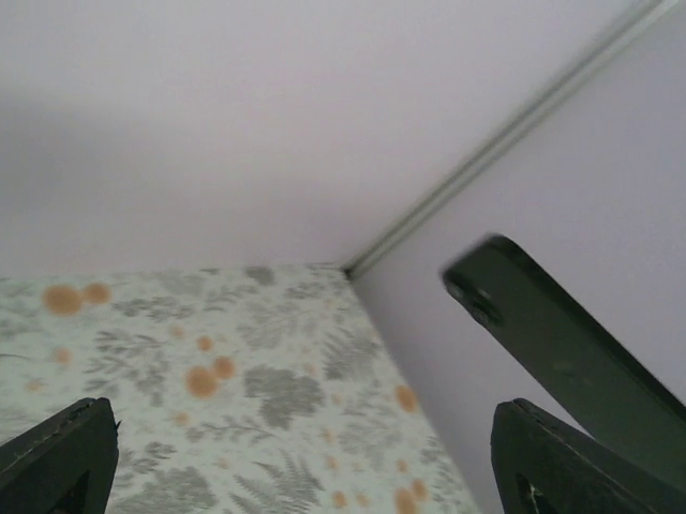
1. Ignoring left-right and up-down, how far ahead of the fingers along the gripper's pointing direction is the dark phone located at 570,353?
approximately 9.7 cm
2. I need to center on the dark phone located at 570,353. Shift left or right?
right
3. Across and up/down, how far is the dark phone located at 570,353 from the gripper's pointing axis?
11.9 cm right / 5.5 cm down
